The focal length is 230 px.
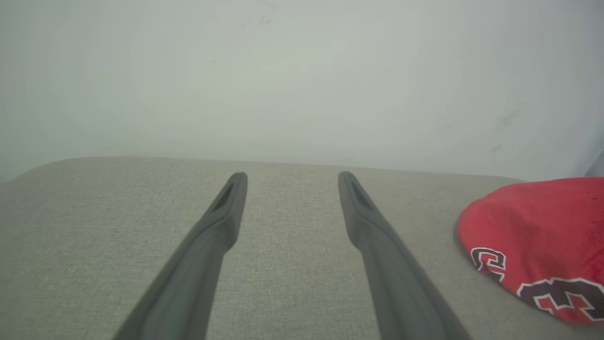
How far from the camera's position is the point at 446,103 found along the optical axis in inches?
24.17

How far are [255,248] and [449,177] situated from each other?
0.461 metres

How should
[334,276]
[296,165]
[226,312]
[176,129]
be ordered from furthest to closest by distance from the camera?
1. [176,129]
2. [296,165]
3. [334,276]
4. [226,312]

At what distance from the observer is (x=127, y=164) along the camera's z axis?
0.390 metres

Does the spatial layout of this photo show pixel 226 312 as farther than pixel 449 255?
No

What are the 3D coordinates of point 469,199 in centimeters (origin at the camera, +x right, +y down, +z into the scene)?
(30.6, 6.7, 40.8)

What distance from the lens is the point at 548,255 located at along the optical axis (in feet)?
0.712

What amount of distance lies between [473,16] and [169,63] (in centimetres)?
70.6

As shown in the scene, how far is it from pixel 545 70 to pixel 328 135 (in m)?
0.648

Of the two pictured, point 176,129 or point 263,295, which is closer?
point 263,295

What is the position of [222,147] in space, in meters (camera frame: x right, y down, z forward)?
(-0.199, -0.039, 0.587)

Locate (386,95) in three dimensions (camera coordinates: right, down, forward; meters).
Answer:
(0.220, -0.170, 0.582)

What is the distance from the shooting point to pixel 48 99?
1.594 feet

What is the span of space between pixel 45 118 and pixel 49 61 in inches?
5.41

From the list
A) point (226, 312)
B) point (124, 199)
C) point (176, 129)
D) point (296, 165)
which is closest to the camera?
point (226, 312)

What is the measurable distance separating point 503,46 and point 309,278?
74.2 cm

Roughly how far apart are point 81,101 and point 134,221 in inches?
17.05

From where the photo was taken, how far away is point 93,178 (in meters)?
0.337

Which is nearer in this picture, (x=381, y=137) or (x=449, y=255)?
(x=449, y=255)

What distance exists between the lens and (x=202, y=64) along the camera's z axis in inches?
19.59

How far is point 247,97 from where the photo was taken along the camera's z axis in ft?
1.772

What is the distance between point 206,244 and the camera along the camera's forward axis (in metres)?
0.069

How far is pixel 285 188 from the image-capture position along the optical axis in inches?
14.36
